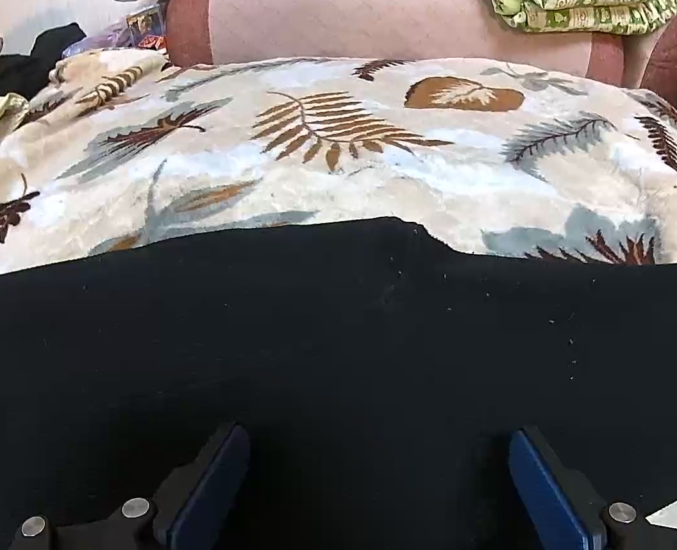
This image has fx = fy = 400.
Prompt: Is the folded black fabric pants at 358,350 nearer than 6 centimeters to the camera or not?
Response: Nope.

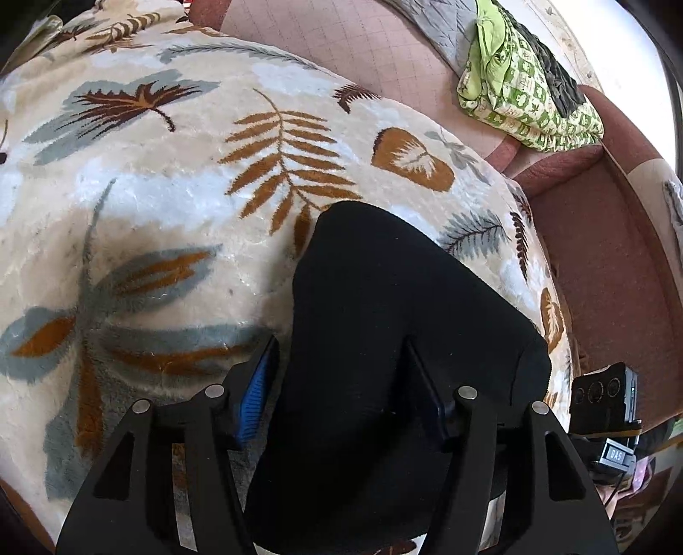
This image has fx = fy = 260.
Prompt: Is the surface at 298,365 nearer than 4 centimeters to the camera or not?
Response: Nope.

